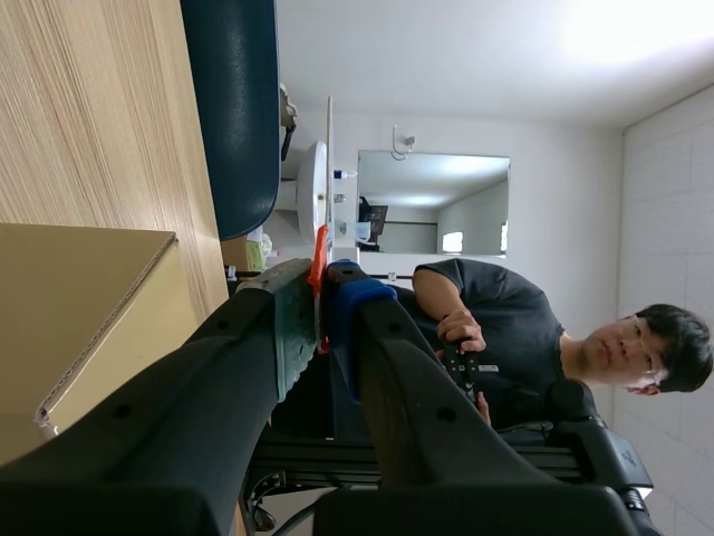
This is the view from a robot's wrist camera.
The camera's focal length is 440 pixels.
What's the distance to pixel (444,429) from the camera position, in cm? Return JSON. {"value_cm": 6.4}
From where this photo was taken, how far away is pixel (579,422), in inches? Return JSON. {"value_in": 34.9}
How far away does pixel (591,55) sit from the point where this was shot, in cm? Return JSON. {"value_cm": 185.9}
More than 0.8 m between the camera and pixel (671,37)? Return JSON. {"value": true}
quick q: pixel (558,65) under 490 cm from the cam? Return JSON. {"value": true}
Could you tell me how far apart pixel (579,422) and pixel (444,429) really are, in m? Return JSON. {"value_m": 0.976}
